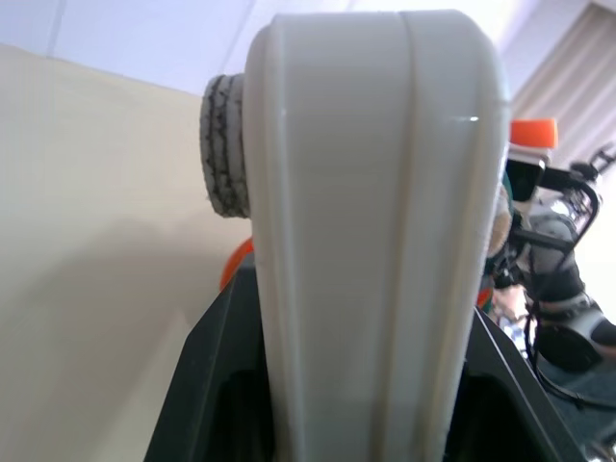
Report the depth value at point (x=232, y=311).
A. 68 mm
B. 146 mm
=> A. 68 mm
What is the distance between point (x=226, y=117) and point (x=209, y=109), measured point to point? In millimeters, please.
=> 4 mm
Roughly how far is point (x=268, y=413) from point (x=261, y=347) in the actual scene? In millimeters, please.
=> 10 mm
